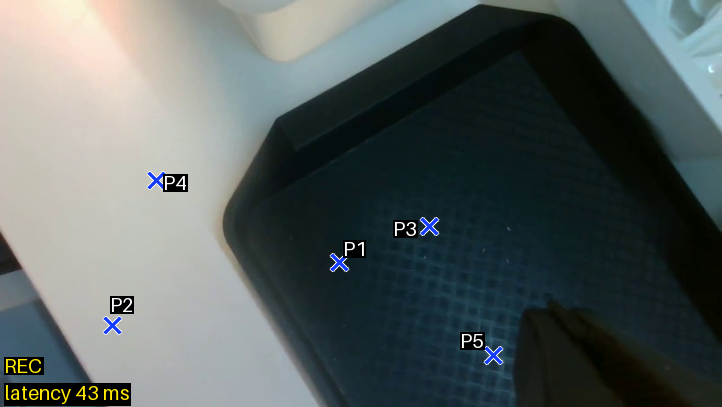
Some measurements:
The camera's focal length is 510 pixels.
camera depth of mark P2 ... 0.33 m
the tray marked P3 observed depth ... 0.37 m
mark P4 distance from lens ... 0.35 m
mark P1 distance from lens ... 0.35 m
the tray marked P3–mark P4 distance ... 0.19 m
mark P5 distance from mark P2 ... 0.25 m
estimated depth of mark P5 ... 0.36 m
